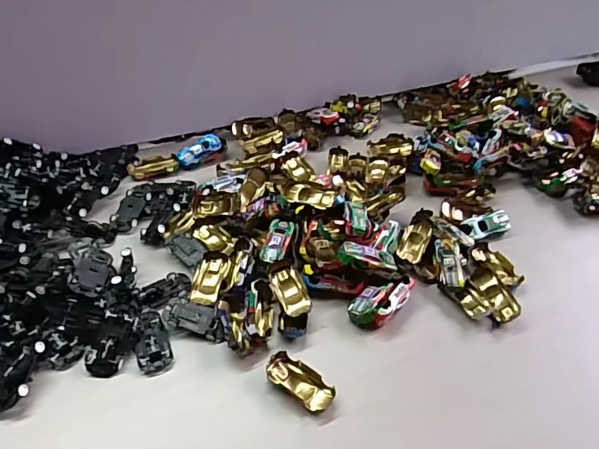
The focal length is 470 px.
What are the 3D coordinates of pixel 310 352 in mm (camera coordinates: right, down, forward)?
(11, 120, 437)

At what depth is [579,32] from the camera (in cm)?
92.6

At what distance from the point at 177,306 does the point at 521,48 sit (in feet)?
3.16

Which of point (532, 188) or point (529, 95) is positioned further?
point (529, 95)

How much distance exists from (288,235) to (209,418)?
0.20 m

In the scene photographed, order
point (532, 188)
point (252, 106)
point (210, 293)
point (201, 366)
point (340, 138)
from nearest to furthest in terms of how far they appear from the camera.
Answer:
1. point (201, 366)
2. point (210, 293)
3. point (532, 188)
4. point (340, 138)
5. point (252, 106)

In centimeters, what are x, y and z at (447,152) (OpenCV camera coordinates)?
(19.8, -9.7, 61.8)

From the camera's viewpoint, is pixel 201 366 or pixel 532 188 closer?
pixel 201 366

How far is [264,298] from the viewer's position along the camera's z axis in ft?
1.56

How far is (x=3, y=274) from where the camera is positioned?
0.46m

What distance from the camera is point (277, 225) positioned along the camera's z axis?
519 millimetres

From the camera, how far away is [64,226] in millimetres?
519

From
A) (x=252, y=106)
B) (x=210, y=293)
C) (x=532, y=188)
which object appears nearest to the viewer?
(x=210, y=293)

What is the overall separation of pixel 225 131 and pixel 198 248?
255 millimetres

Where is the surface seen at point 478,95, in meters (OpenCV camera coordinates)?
(0.300, -0.216, 0.770)

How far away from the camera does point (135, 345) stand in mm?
433

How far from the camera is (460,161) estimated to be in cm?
62.1

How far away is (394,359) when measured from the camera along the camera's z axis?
43.7 cm

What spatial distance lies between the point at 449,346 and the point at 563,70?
690mm

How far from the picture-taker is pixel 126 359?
0.43 meters

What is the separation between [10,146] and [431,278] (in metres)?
0.52

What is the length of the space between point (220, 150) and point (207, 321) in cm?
27.5

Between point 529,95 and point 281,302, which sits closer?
point 281,302
